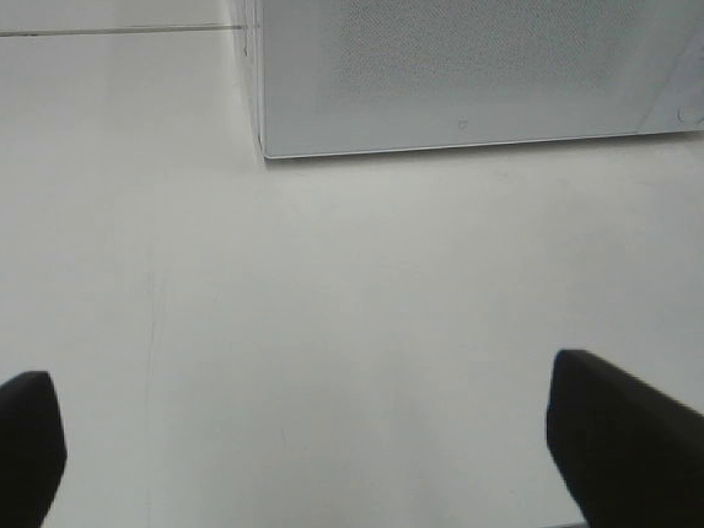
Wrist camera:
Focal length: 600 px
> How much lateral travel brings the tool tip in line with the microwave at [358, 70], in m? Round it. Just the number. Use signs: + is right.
+0.04
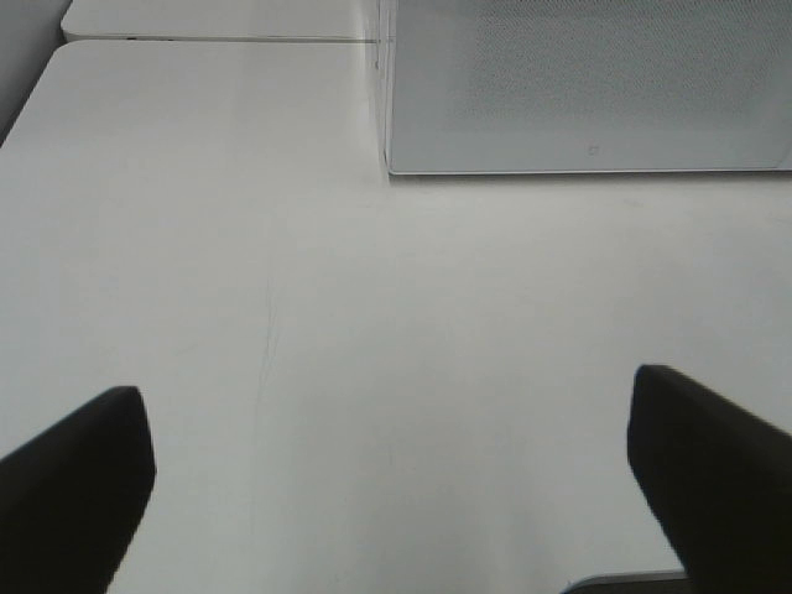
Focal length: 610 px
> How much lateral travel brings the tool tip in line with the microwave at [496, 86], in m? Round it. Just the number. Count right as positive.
+0.09
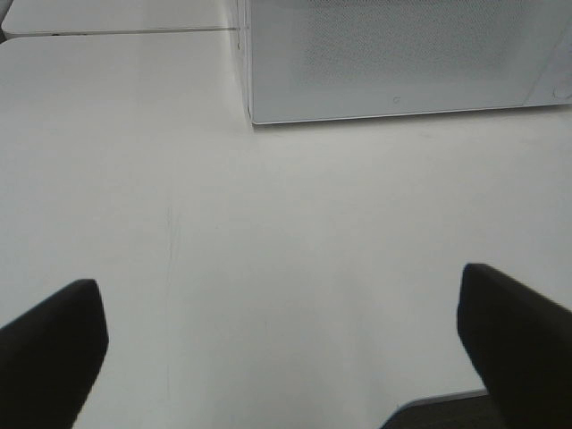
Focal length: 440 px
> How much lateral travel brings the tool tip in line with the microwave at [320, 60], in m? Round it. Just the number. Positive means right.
+0.05
